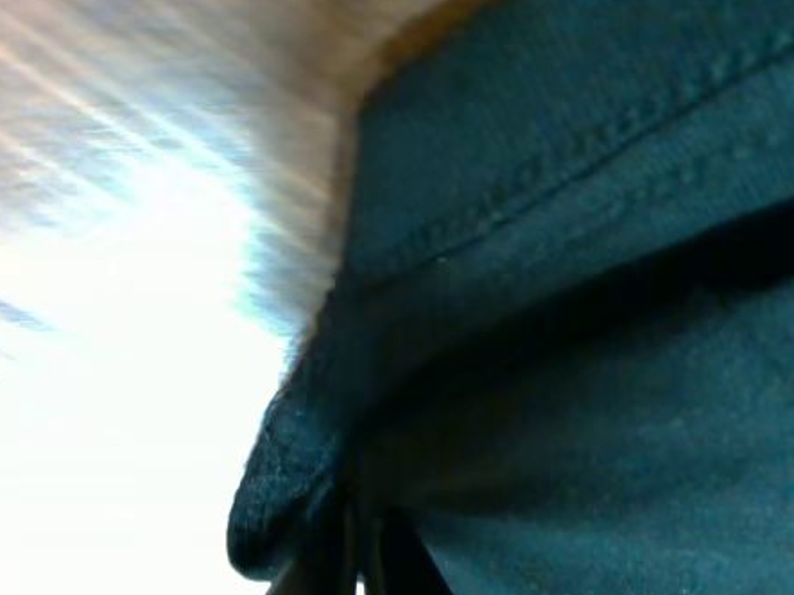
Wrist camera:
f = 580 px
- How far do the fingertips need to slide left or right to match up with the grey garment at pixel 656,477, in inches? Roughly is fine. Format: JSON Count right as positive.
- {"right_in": 2}
